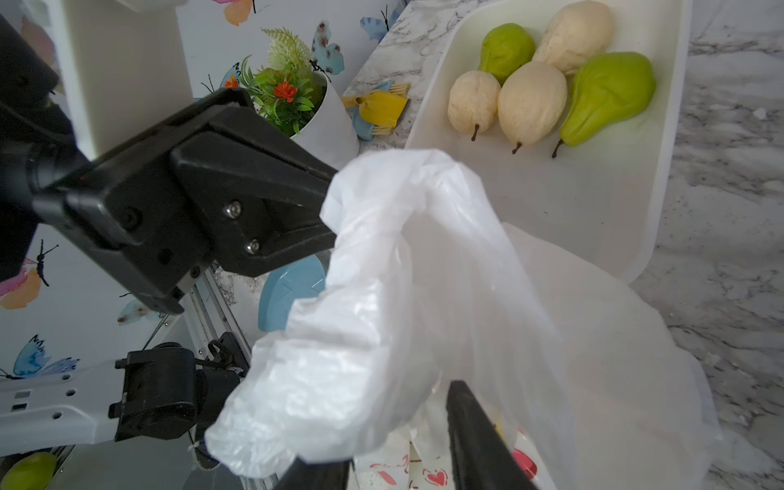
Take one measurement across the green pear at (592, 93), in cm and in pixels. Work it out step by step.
Physical span ≈ 6.2 cm
Endpoints: (580, 69), (609, 124)
Span in the image = √((609 − 580)² + (124 − 69)²) = 62 px
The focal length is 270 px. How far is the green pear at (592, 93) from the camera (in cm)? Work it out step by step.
Distance from the camera = focal length × physical span ÷ span in the image = 270 × 6.2 ÷ 62 = 27.0 cm
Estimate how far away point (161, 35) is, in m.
0.10
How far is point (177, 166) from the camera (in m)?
0.10
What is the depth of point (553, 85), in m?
0.29
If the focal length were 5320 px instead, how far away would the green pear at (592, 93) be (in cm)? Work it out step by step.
Distance from the camera = focal length × physical span ÷ span in the image = 5320 × 6.2 ÷ 62 = 532.0 cm
